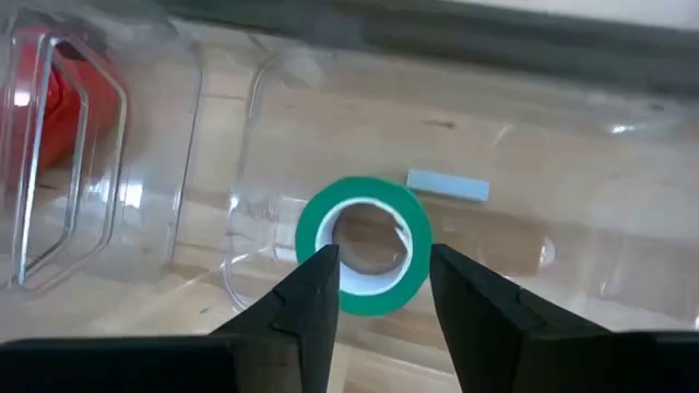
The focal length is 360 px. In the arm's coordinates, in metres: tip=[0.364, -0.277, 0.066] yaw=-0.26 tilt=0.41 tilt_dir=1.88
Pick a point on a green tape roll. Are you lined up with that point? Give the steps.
Green tape roll: pixel (375, 294)
Going straight down, the gripper lands at: (405, 239)
Gap right in the picture ≈ -0.013 m
Gap up in the picture ≈ -0.023 m
Picture right, in the arm's axes = (cos(yaw), sin(yaw)) = (cos(-0.26), sin(-0.26)) = (0.966, -0.257)
Picture up, in the arm's axes = (-sin(yaw), cos(yaw)) = (0.257, 0.966)
Move = gap right × picture right + gap up × picture up = -0.013 × (0.966, -0.257) + (-0.023) × (0.257, 0.966) = (-0.018, -0.019) m
Target = tip + move = (0.364, -0.277) + (-0.018, -0.019) = (0.346, -0.296) m
Length of the move = √((-0.018)² + (-0.019)²) = 0.026 m
Lined up (within 0.02 m)? 0.026 ≥ 0.02, so no
